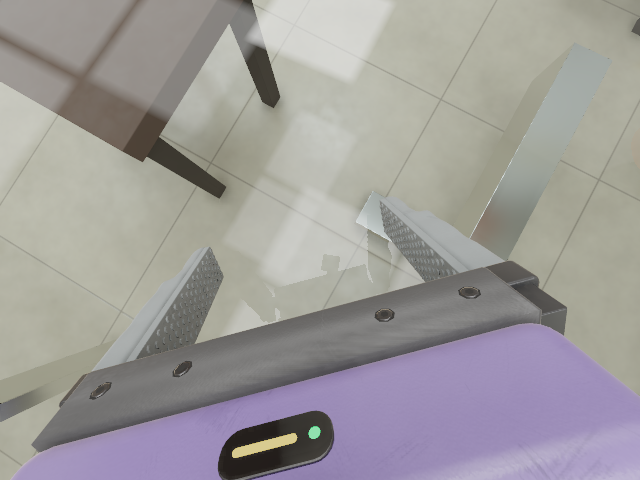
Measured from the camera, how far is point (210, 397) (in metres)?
0.059

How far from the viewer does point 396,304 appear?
0.070 meters

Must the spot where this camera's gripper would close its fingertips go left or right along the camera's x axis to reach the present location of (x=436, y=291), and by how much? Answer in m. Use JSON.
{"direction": "right", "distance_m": 0.042}

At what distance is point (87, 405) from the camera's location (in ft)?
0.215

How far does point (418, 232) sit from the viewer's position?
0.126 metres

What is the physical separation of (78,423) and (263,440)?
0.151 feet

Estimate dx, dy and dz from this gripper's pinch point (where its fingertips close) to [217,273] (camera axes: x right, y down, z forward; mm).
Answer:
(-52, 22, -5)

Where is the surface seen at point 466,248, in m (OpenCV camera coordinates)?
(0.053, 0.003, 0.103)

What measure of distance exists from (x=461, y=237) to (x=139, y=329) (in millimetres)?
131

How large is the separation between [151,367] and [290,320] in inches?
1.45

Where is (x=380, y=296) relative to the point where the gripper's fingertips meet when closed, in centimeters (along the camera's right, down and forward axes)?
(2.9, 1.5, -11.1)

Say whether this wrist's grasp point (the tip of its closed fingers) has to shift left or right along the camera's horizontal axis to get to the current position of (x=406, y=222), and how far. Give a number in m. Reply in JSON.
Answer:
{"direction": "right", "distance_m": 0.056}

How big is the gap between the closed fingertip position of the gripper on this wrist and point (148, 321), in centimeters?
9.6

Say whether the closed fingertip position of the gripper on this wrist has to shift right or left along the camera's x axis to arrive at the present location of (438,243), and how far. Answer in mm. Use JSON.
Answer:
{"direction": "right", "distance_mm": 60}

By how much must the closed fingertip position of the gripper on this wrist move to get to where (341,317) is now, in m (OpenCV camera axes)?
(0.019, 0.020, -0.114)

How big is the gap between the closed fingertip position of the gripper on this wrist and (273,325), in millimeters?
113

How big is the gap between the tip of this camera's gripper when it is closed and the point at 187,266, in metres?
0.068
